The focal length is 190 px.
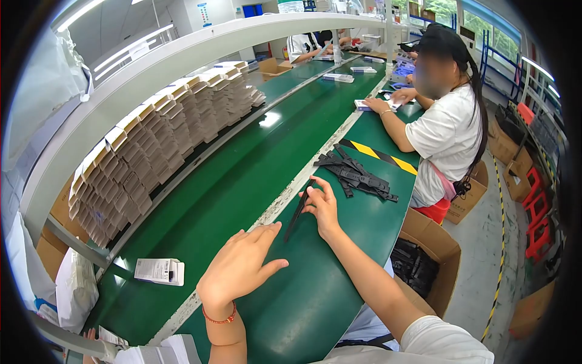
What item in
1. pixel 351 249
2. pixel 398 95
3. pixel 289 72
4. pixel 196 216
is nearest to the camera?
pixel 351 249

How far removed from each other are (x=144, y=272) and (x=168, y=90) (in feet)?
2.23

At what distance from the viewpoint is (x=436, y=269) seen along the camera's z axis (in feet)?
2.30

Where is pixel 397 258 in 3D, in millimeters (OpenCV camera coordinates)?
(633, 404, 870)

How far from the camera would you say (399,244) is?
88.6 centimetres

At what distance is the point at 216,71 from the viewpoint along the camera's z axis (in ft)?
2.22

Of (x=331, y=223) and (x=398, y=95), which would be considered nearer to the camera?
(x=331, y=223)

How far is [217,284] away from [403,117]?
3.169ft

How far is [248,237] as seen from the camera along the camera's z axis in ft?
0.82

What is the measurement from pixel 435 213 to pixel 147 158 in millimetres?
1396

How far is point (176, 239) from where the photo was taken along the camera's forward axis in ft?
1.66

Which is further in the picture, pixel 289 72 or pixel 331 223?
pixel 289 72

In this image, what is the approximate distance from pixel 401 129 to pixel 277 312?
664mm

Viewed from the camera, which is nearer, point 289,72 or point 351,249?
point 351,249

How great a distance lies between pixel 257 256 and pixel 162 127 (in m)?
0.66

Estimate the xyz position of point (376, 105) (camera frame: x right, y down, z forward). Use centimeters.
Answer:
(39.4, -35.7, 68.8)

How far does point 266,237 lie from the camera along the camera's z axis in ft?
0.83

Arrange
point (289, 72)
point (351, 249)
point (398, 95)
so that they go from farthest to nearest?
point (289, 72), point (398, 95), point (351, 249)

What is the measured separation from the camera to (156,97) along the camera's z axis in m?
0.57

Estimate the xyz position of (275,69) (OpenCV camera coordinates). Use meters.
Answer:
(-0.183, -1.945, 2.645)

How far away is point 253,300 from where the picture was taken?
0.36 meters

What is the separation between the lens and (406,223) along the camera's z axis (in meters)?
0.83

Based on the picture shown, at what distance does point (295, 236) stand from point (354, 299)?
202 mm
